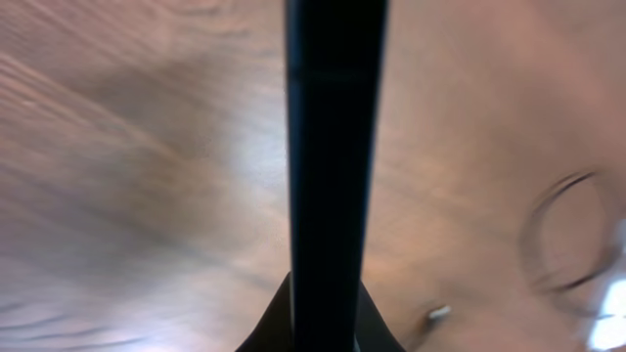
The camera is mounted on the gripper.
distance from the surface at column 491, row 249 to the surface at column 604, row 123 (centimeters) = 24.3
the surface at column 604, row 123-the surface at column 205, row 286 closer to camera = surface at column 205, row 286
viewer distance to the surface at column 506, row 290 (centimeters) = 40.8
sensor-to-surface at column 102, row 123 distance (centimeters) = 25.1
